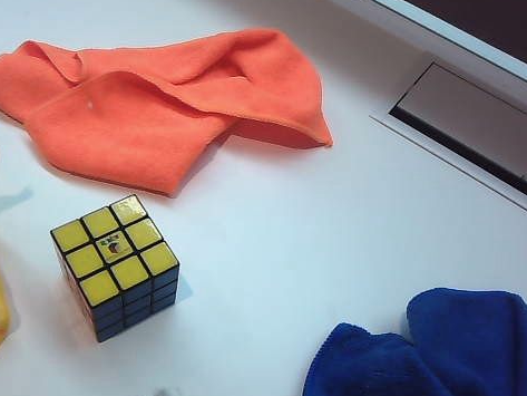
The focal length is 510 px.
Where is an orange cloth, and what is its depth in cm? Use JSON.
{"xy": [125, 115], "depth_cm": 41.0}
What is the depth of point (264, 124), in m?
0.41
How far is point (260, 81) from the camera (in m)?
0.43
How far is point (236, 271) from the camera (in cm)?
36.1
